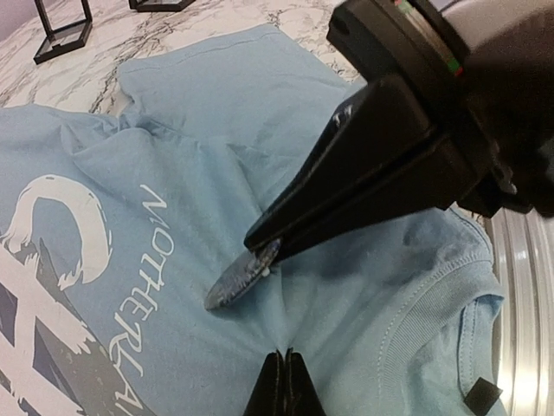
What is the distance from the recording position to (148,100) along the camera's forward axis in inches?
7.65

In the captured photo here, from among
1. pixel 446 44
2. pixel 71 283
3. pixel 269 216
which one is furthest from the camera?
pixel 71 283

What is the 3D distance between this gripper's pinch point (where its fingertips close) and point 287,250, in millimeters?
42

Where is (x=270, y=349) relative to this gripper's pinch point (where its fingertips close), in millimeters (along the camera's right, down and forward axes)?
(-6, 6, 24)

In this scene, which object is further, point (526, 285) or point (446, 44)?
point (526, 285)

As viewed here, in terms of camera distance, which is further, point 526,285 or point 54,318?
point 526,285

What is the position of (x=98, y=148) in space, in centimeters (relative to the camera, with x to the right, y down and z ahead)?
(-12.1, -4.3, 16.3)

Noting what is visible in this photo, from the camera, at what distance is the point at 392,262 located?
0.143 m

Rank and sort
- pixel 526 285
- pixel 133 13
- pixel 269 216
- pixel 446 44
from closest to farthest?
1. pixel 446 44
2. pixel 269 216
3. pixel 526 285
4. pixel 133 13

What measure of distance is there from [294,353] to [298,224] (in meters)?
0.044

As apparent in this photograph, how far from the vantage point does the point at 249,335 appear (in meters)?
0.121

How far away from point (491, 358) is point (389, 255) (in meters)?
0.091

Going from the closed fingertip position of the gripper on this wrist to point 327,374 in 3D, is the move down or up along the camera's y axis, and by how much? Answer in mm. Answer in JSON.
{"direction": "down", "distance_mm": 17}

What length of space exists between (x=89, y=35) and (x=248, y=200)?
33.3 centimetres

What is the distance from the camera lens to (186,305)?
126 millimetres

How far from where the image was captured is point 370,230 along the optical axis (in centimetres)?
14.9

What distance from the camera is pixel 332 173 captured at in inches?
3.53

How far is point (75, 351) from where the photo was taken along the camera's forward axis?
109 mm

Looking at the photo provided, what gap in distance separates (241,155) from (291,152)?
0.030 m

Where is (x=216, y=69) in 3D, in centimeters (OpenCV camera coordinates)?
(-5.5, -12.1, 22.1)

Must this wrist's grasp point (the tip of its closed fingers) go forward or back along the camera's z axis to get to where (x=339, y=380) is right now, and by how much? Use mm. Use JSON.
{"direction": "forward", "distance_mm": 18}

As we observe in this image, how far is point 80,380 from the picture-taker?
0.103 meters

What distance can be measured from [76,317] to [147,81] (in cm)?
18.8

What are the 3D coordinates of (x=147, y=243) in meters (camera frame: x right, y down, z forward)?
(-0.070, 0.015, 0.140)

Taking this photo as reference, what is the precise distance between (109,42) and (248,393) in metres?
0.357

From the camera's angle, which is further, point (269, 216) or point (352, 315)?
point (352, 315)

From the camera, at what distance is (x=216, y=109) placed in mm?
193
